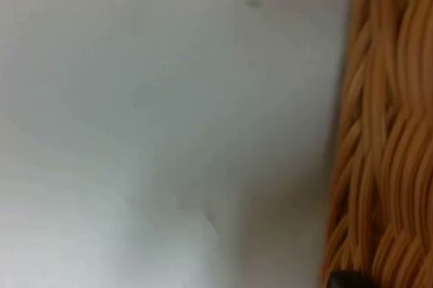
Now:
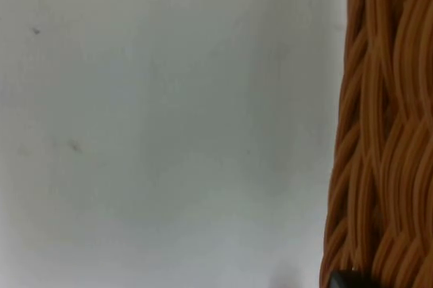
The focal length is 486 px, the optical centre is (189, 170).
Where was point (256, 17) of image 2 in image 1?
out of view
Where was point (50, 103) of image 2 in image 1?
[209, 132]
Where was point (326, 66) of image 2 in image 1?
out of view
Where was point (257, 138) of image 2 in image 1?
out of view
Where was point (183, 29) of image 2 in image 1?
out of view
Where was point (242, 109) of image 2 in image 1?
out of view
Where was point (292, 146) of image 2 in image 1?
out of view
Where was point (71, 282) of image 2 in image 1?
out of view
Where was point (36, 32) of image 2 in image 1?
out of view
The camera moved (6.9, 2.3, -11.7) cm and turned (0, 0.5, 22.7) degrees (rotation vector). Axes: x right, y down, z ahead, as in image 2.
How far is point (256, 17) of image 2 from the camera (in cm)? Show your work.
Match in image 1: out of view, so can't triangulate
Depth ≈ 29.4 cm
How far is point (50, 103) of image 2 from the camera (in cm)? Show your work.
Match in image 1: (209, 132)
Lens distortion: small
With the camera's turn undone = (209, 132) rotated by (0, -0.5, -22.7) degrees = (189, 128)
Shift in x = 189 - 50 = 139 px
Pixels from centre = 189 - 189 = 0 px
Depth = (focal length · move right - pixels from centre · move ahead) / shift = (486 · 6.9 - 0 · (-11.7)) / 139 = (3353.4 - 0) / 139 = 3353.4 / 139 = 24.1 cm
